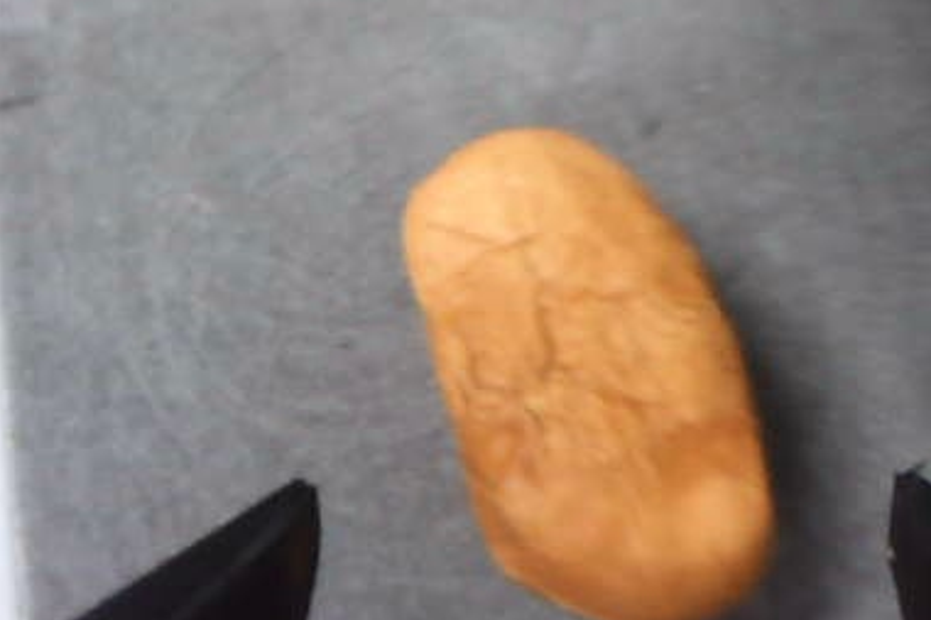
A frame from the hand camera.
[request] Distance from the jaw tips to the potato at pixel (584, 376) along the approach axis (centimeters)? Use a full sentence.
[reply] Only counting the approach direction, the potato at pixel (584, 376) is forward of the fingertip plane by 5.2 cm.
